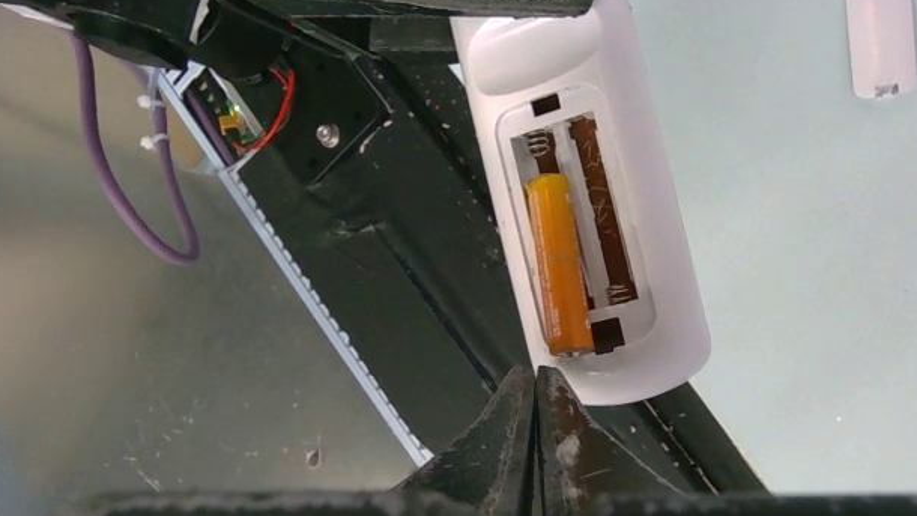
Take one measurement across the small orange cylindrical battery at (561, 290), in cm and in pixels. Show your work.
Real size: about 4.2 cm
Opposite edges: (546, 175), (570, 354)
Size in the image = sqrt((570 - 546)^2 + (354 - 175)^2) = 181 px
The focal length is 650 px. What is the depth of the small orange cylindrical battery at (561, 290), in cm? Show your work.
Distance = focal length * real size / size in the image = 650 * 4.2 / 181 = 15.1 cm
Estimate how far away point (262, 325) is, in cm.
41.7
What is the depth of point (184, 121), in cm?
43.0
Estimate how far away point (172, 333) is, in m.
0.440
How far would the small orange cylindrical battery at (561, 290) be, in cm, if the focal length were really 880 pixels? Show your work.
Distance = focal length * real size / size in the image = 880 * 4.2 / 181 = 20.4 cm
